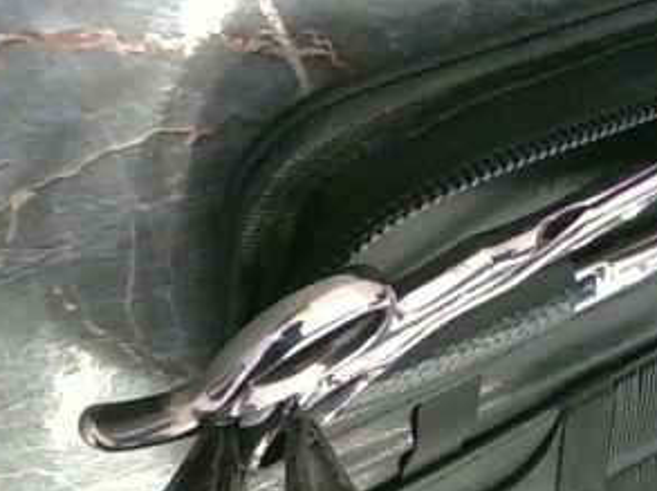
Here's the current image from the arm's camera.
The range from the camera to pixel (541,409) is 0.232 meters.
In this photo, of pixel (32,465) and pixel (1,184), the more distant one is pixel (32,465).
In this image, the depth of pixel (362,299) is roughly 0.124 meters.
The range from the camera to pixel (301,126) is 0.117 meters.
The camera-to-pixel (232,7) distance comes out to 0.100 meters.
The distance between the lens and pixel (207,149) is 0.112 meters.
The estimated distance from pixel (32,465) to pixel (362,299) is 0.061 meters.
